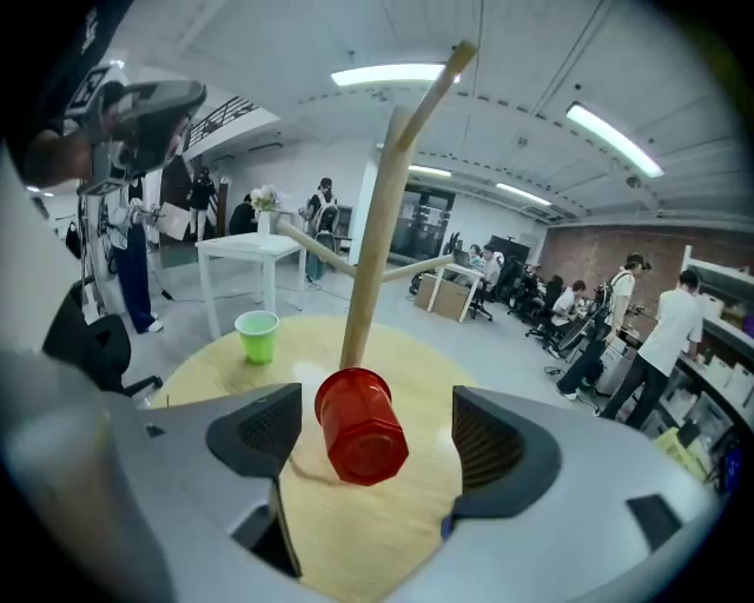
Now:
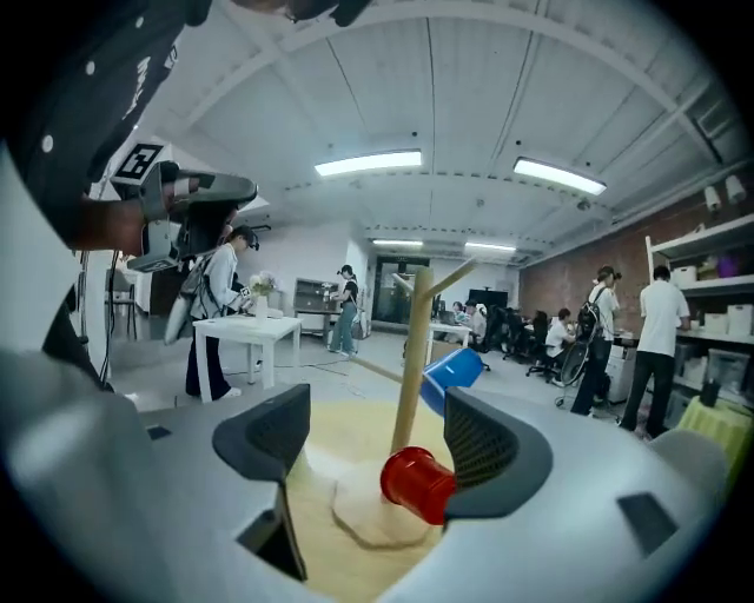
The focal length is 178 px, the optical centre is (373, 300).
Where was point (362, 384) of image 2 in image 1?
hidden
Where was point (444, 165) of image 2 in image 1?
[487, 89]
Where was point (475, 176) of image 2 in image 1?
[521, 109]
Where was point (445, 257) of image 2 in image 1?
[473, 195]
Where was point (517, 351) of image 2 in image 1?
[524, 310]
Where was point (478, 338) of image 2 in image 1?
[488, 286]
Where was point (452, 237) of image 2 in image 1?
[485, 174]
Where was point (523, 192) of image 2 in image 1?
[572, 144]
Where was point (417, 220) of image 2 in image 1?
[448, 147]
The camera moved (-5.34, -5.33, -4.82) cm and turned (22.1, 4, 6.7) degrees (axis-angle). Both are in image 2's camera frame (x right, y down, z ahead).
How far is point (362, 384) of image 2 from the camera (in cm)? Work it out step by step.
In image 1: hidden, so can't triangulate
Depth by eye ≈ 209.5 cm
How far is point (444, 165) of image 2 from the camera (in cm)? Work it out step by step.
In image 1: (487, 89)
Lens distortion: too large to triangulate
Depth by eye ≈ 199.8 cm
